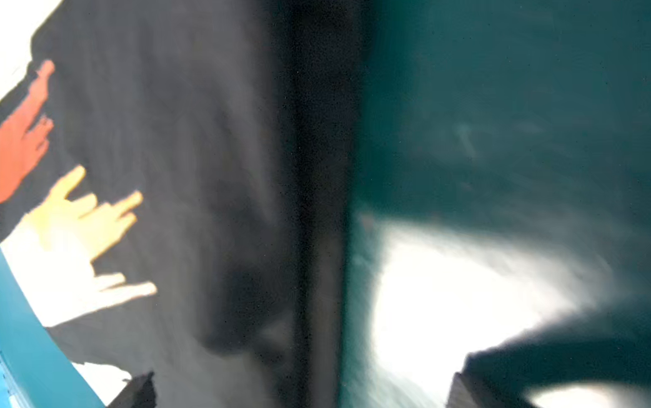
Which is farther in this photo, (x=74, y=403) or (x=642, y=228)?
(x=74, y=403)

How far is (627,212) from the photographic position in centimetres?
7.0

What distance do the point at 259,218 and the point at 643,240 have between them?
0.232 ft

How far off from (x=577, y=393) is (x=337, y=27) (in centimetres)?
8.0

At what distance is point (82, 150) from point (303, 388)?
102 mm

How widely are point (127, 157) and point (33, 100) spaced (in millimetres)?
74

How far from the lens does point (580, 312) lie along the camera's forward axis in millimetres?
79

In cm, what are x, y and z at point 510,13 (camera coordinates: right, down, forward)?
(3.0, -3.0, 7.0)

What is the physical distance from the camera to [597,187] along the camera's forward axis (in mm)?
71

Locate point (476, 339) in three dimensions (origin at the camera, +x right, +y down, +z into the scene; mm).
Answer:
(31, 26, 94)

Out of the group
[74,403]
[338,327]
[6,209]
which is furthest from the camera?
[74,403]

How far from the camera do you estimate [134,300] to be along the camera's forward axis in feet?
0.45

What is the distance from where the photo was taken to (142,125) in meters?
0.11

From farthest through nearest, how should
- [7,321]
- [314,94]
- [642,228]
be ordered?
[7,321] → [314,94] → [642,228]

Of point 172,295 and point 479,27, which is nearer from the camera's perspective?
point 479,27

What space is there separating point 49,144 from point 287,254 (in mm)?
114

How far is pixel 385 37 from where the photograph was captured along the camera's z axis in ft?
0.28

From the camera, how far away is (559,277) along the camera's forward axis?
79 mm

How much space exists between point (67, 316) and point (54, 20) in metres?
0.11

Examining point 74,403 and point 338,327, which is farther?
point 74,403

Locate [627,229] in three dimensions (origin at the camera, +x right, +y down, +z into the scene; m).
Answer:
(0.047, 0.003, 0.070)

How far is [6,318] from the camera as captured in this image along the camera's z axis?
53.6 centimetres

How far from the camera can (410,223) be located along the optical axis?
3.74 inches
